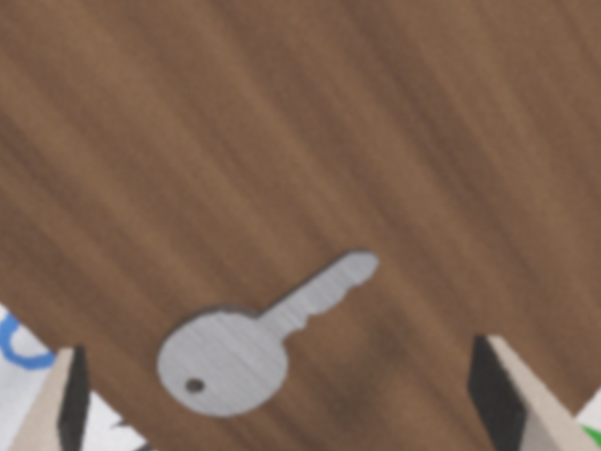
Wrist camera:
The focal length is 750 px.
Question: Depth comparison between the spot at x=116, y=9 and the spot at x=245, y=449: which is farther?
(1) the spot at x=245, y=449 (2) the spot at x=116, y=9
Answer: 1

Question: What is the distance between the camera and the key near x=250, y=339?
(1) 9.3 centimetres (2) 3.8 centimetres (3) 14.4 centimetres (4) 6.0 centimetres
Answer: 3

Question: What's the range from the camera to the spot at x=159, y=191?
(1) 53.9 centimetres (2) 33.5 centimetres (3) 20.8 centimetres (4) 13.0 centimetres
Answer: 4

